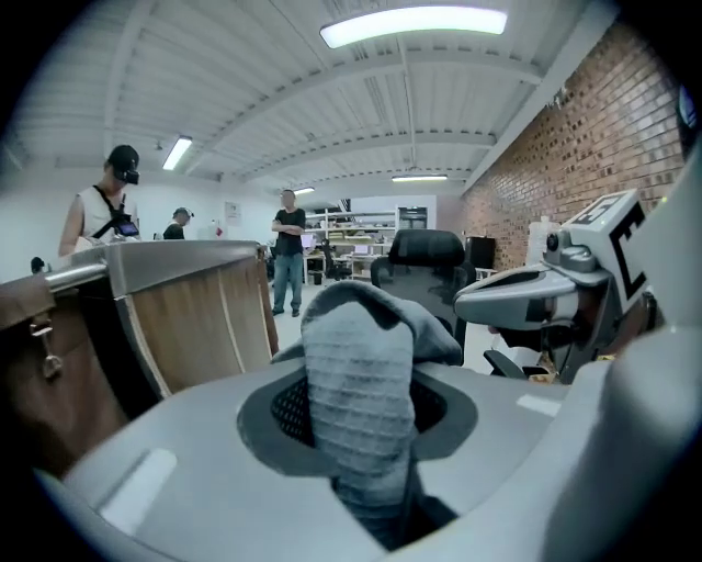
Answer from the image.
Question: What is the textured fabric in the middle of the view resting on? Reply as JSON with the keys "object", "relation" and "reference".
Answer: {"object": "textured fabric", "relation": "on", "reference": "gripper"}

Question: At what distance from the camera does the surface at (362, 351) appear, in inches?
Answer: 3.2 inches

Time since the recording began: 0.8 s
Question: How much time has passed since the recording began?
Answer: 0.8 seconds

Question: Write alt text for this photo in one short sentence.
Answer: A wide-angle view of a workshop with a brick wall, several people and a grey cloth at the gripper in front.

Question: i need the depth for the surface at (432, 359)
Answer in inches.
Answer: 3.6 inches

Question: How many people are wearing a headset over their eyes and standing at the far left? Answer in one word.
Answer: One

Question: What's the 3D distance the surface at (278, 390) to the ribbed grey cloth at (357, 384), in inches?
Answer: 1.6 inches

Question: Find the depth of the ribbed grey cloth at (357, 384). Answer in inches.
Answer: 3.0 inches

